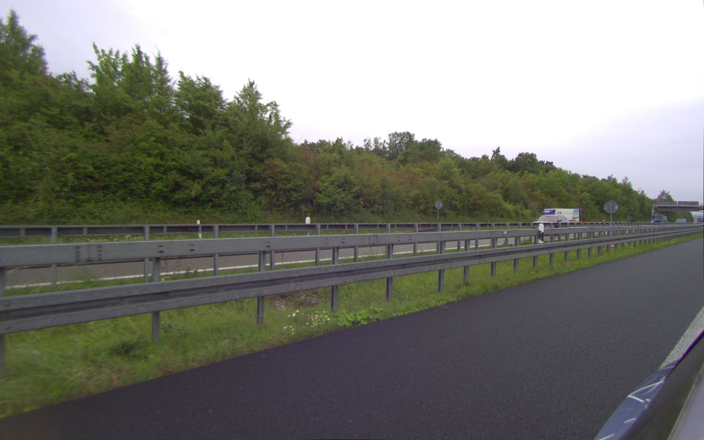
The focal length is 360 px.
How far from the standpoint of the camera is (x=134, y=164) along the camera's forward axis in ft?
59.8

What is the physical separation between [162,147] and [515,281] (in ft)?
61.5

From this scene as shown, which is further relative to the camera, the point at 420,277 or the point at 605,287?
the point at 420,277

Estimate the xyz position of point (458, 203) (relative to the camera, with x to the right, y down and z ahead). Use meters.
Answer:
(11.49, -1.21, 37.76)

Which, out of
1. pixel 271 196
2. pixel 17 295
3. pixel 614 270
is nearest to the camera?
pixel 17 295

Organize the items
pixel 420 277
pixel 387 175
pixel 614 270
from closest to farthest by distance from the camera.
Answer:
pixel 420 277 → pixel 614 270 → pixel 387 175

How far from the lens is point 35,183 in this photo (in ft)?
53.3

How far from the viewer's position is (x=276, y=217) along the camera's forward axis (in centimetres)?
2432

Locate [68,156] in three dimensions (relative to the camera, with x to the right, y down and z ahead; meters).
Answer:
(-12.92, -2.67, 16.89)

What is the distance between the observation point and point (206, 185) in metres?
21.3

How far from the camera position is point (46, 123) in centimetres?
1690

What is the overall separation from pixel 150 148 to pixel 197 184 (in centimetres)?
295

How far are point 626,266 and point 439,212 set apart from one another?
25072 millimetres

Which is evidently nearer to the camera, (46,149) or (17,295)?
(17,295)

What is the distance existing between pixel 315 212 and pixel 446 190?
54.4 ft

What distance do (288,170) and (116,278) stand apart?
18.7 m

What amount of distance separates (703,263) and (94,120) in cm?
2722

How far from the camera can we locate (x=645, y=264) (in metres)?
11.7

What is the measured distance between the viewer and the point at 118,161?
1800cm

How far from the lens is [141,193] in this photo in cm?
1963

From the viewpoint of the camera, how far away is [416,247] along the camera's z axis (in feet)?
39.7

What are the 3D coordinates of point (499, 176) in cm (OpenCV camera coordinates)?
(3141, -772, 7486)

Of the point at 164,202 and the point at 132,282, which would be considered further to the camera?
the point at 164,202
